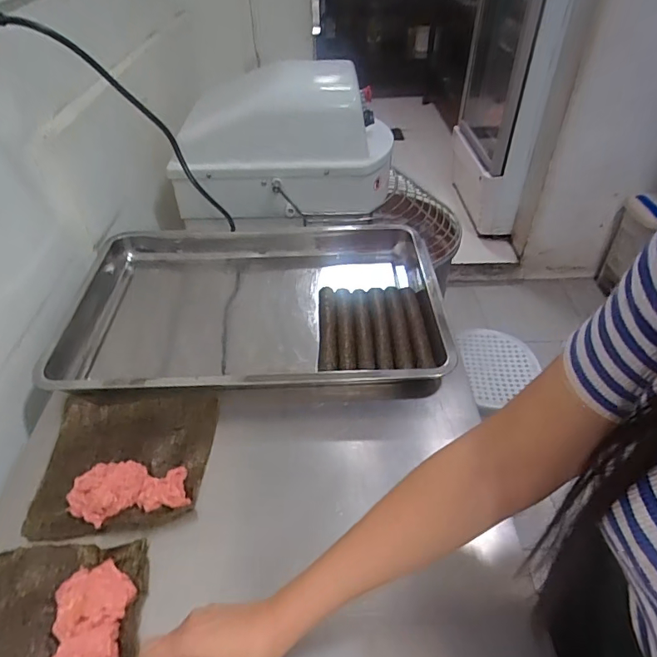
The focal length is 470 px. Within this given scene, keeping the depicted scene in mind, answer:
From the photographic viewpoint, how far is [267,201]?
110.4 centimetres

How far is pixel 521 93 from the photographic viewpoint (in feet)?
5.463

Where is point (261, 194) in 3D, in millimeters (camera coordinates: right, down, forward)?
(-155, -310, 1096)

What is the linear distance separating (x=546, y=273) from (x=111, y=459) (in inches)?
76.77

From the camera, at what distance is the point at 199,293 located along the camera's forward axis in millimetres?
909

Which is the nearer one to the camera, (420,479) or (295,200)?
(420,479)

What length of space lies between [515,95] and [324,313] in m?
1.422

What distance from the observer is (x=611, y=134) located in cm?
157.3

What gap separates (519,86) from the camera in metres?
1.656

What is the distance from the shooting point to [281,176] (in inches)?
41.95

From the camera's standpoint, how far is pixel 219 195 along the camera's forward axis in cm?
110.7

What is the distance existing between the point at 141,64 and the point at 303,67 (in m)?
0.388

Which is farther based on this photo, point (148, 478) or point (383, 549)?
point (148, 478)

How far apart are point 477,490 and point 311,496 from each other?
28.6 cm

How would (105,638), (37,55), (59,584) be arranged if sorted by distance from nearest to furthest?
(105,638), (59,584), (37,55)

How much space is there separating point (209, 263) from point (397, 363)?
44.1 cm

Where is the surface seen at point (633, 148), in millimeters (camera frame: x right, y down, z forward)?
(1040, -615, 1620)

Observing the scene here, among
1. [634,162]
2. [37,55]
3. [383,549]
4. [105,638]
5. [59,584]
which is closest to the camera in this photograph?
[383,549]

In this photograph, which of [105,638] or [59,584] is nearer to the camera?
[105,638]

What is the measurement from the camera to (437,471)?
37.9 cm

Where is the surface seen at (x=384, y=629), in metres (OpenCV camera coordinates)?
(0.055, 0.294, 0.464)

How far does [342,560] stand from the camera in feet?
1.276

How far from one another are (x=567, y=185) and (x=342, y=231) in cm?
121.7
